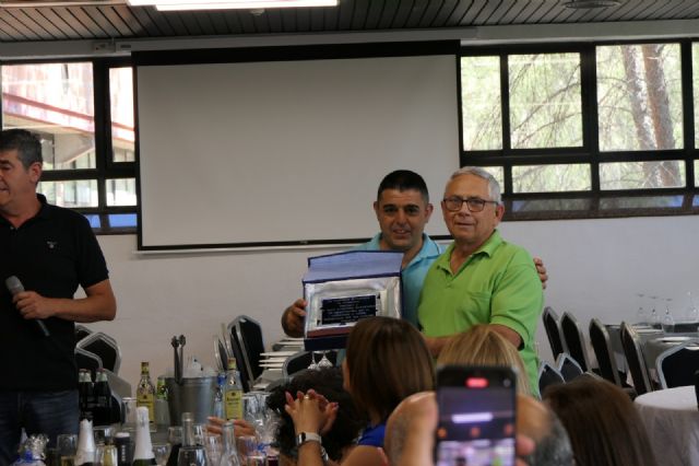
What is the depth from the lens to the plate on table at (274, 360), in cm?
698.0
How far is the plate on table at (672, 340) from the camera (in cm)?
728.1
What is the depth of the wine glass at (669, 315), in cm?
849.2
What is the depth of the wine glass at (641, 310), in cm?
920.3
